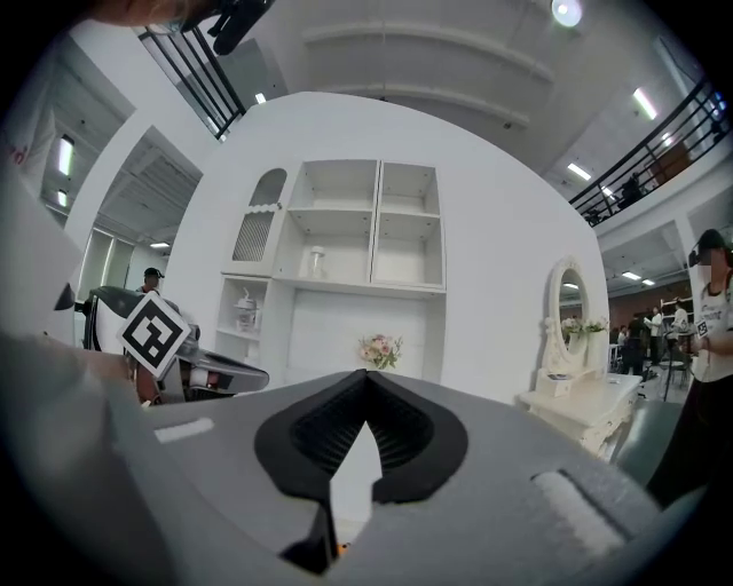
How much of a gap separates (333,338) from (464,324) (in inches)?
25.75

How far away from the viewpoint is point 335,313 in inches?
33.19

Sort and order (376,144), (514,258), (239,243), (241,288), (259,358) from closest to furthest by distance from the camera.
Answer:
(259,358) < (239,243) < (241,288) < (514,258) < (376,144)

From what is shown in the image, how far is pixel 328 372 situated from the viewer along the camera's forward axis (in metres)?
0.79

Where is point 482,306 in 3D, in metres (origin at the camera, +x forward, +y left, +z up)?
(0.801, -0.608, -0.091)

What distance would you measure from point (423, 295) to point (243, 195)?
1.33 metres

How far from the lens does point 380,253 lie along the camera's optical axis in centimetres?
88.1

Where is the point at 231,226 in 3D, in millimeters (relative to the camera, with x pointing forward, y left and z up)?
(938, 886, 416)

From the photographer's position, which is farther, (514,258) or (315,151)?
(315,151)

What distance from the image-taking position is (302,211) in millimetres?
695

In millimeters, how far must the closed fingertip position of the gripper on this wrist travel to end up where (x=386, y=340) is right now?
532

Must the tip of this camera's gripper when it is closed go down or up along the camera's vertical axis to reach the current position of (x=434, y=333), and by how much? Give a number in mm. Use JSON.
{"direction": "down", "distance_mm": 132}

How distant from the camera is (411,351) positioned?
2.603 ft

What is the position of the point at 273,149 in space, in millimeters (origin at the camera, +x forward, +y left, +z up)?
(1058, 742, 1115)

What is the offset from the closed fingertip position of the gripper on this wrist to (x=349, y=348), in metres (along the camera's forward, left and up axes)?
(0.702, 0.072, -0.236)

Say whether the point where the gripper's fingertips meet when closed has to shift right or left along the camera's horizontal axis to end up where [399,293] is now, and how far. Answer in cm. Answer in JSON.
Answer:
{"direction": "right", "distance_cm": 14.3}

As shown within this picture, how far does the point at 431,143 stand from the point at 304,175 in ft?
3.16

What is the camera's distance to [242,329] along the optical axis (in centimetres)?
64.3

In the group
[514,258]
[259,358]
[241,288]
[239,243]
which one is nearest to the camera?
[259,358]

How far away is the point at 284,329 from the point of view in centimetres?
76.7

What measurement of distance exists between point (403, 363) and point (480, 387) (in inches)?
17.43

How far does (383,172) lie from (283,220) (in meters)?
0.49

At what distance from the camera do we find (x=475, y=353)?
30.03 inches

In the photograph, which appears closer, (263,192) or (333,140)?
(263,192)

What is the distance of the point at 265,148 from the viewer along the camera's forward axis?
1072mm

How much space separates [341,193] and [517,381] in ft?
4.90

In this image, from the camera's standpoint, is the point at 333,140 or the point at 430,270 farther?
the point at 333,140
